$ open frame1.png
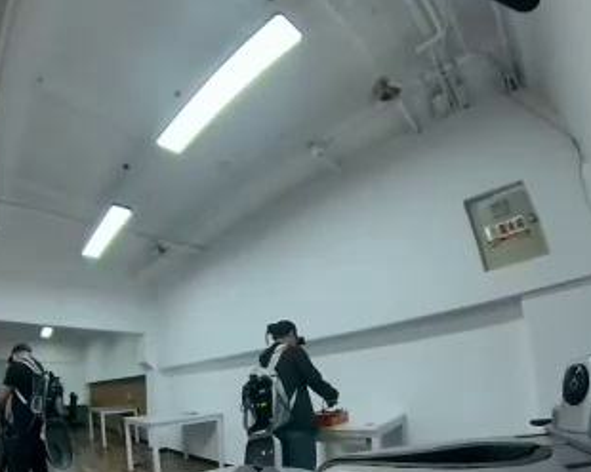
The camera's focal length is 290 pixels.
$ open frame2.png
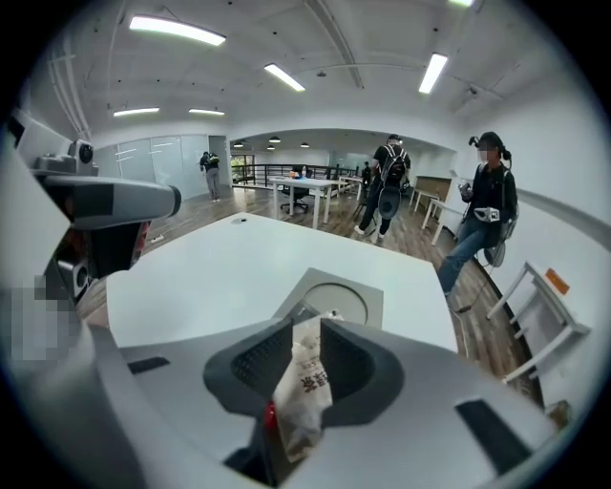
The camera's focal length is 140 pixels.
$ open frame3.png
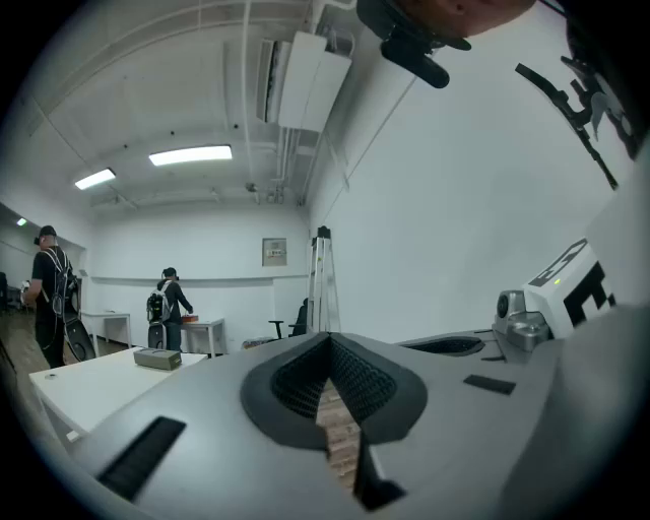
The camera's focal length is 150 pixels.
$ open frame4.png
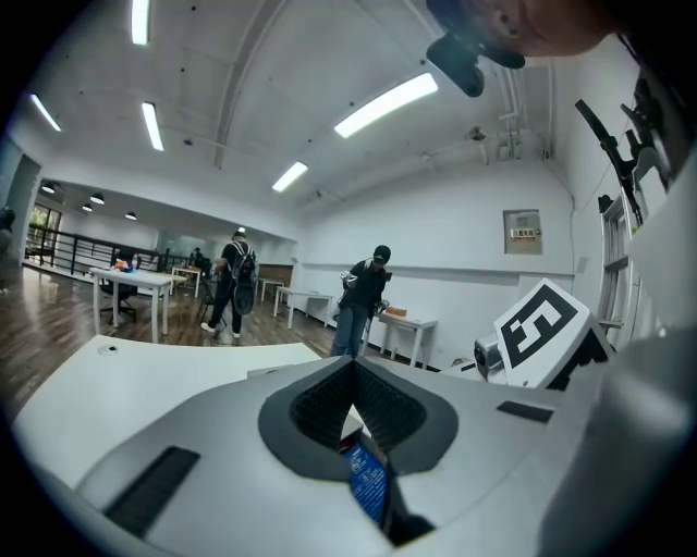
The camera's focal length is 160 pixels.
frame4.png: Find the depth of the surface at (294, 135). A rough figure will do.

About 2.2 m from the camera.

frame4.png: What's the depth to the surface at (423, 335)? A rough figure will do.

It's 2.1 m away.

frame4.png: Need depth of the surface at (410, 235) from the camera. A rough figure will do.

Looks like 2.4 m.

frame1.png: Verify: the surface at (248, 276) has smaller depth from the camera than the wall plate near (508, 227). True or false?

False.

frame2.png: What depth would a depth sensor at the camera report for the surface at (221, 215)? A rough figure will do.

Its depth is about 2.8 m.

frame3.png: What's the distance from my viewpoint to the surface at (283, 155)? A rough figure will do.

Approximately 1.9 m.

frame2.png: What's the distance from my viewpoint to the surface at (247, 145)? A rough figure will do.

The camera is 4.9 m from the surface at (247, 145).

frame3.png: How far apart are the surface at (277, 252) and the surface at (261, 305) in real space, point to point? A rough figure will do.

1.0 m or so.

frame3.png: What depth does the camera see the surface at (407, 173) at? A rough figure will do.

0.7 m from the camera.

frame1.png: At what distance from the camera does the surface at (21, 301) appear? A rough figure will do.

Somewhere near 2.9 m.

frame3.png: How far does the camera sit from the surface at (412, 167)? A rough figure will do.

It's 0.7 m away.

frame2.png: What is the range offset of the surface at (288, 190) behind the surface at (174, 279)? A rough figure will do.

Close to 2.5 m.

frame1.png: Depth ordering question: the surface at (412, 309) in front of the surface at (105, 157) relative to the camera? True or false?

True.

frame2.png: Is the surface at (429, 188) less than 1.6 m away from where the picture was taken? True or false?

False.

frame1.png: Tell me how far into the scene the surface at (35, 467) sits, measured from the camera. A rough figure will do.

That's 1.2 m.

